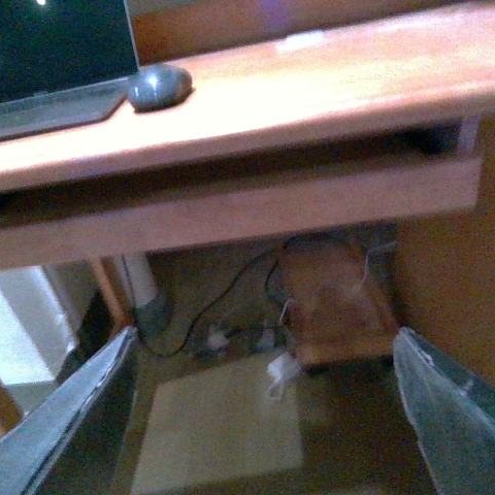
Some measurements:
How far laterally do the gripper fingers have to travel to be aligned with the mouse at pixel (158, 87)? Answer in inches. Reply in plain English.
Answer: To line the gripper up with the mouse at pixel (158, 87), it needs to move 3.3 inches left.
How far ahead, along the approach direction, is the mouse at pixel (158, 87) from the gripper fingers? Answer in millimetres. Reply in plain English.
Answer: To be level with the mouse at pixel (158, 87), the gripper must still advance 373 millimetres.
